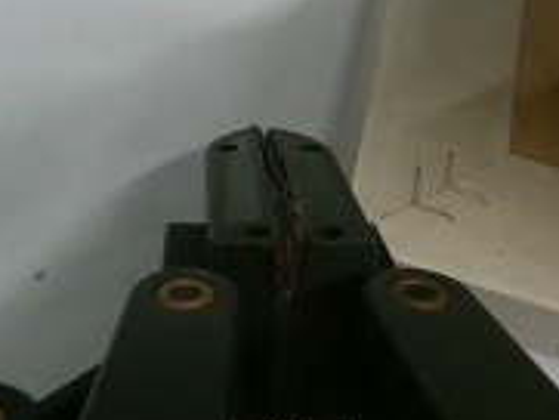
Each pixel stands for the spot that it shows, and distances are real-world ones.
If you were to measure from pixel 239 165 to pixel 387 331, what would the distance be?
3.6cm

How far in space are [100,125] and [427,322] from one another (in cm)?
6.9

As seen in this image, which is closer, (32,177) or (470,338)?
(470,338)

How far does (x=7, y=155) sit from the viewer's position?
0.358ft

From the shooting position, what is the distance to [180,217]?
0.317ft

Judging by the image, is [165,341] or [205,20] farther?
[205,20]

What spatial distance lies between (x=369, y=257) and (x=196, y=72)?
59mm

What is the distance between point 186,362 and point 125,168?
56 millimetres

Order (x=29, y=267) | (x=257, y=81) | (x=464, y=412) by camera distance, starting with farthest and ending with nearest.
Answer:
(x=257, y=81) > (x=29, y=267) > (x=464, y=412)

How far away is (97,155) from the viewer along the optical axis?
0.113 metres

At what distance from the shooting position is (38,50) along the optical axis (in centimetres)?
11.7

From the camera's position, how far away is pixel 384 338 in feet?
0.230

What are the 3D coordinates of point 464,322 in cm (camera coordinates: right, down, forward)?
(1.9, 1.1, 7.2)

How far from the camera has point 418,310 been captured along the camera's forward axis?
0.074 m

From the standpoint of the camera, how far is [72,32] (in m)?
0.120

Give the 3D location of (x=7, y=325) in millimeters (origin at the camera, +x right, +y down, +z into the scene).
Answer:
(-42, 18, 100)

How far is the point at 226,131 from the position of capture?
108mm

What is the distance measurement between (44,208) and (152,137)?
21 millimetres

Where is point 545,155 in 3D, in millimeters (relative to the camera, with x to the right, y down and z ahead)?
(50, -11, 135)

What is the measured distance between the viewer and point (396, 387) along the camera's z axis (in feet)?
0.221

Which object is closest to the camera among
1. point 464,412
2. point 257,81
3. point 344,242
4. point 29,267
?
point 464,412

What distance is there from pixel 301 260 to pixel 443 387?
24 millimetres

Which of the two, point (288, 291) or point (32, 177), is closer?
point (288, 291)
